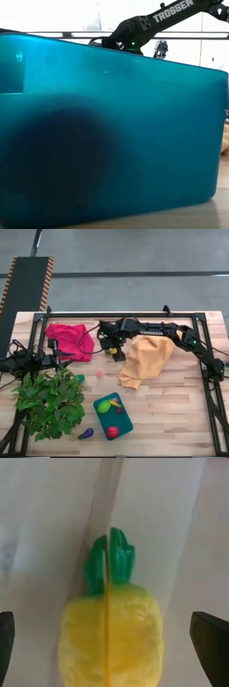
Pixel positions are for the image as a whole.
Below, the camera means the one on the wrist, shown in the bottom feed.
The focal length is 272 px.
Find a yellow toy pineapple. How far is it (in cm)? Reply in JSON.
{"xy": [111, 640], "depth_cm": 11.0}
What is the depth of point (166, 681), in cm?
15.8
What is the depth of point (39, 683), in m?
0.151
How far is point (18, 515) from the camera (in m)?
0.141
